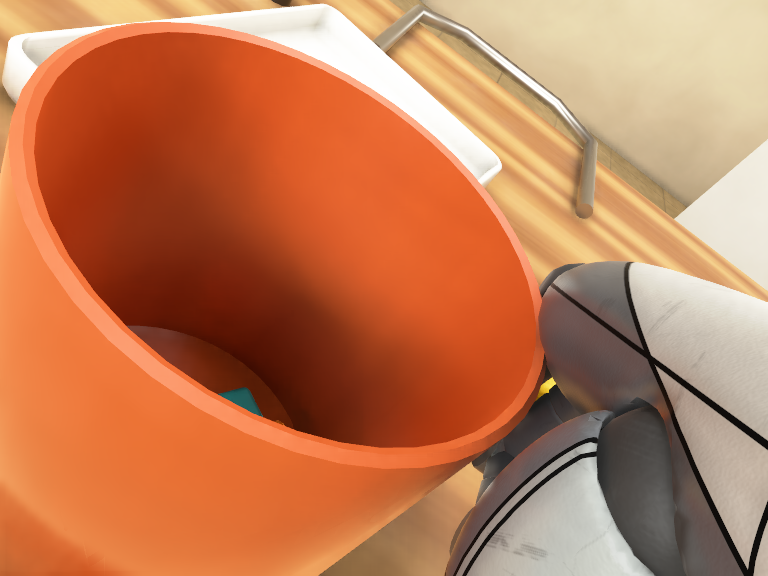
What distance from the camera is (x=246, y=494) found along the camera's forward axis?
0.09 meters

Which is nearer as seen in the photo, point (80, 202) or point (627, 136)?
point (80, 202)

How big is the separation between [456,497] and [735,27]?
3119mm

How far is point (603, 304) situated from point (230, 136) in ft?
0.32

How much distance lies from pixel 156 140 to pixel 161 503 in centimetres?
8.6

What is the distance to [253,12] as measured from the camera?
0.34 meters

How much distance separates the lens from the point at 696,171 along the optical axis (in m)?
3.10

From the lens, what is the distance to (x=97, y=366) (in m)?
0.08

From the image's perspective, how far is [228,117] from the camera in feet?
0.50

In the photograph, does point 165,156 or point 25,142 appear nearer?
point 25,142

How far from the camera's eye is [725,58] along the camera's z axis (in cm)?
280.1

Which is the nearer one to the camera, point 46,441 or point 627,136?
point 46,441

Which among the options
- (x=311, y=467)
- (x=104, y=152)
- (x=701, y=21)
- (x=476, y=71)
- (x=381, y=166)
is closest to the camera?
(x=311, y=467)

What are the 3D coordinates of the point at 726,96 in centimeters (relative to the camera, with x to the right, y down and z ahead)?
(153.2, -85.6, 288.3)

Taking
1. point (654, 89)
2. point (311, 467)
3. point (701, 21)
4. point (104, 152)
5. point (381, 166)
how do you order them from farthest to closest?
point (654, 89), point (701, 21), point (381, 166), point (104, 152), point (311, 467)

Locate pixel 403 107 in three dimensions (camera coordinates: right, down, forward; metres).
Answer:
(0.012, -0.112, 0.400)

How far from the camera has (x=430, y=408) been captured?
5.98 inches

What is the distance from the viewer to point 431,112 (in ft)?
1.29

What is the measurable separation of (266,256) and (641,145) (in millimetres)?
3259

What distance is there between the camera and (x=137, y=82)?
5.03 inches

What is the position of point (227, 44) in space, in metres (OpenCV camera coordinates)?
(-0.033, -0.051, 0.135)

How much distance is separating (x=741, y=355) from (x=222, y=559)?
0.08 m
